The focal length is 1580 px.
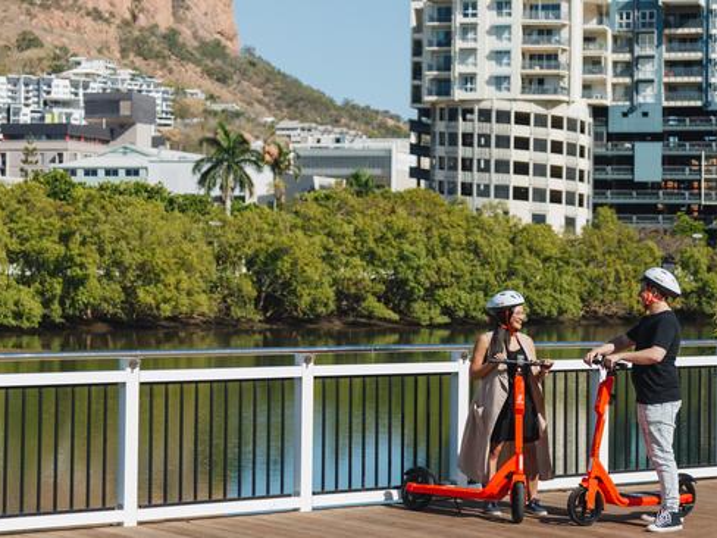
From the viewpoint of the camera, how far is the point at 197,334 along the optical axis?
73.4 metres

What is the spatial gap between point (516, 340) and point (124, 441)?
272 centimetres

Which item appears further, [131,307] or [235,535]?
[131,307]

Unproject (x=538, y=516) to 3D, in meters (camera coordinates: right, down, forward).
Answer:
(1.25, 1.72, 11.03)

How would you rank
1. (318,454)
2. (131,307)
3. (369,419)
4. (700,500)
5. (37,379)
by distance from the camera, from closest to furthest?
(37,379)
(700,500)
(318,454)
(369,419)
(131,307)

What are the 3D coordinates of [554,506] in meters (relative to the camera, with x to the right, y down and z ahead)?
(1.43, 1.73, 11.56)

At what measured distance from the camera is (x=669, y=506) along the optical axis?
417 inches

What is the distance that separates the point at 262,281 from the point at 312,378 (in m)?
68.8

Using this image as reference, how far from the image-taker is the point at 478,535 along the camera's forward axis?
33.7ft

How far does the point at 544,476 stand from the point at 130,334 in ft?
205

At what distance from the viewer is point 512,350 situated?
10.7 metres

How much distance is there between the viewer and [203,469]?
91.9 ft

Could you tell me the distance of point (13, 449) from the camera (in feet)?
102

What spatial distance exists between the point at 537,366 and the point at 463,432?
103 cm

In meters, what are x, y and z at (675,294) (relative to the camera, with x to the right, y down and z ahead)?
(2.10, 0.17, 10.49)

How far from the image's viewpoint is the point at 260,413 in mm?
34279

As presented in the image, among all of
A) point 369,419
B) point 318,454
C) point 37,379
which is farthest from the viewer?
point 369,419

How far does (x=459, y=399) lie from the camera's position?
1176cm

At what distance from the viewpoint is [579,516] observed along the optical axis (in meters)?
10.7

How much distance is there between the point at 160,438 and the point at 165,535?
80.1 feet

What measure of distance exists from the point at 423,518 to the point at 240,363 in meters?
38.8

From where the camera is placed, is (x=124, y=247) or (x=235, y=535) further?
(x=124, y=247)

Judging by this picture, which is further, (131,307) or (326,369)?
(131,307)
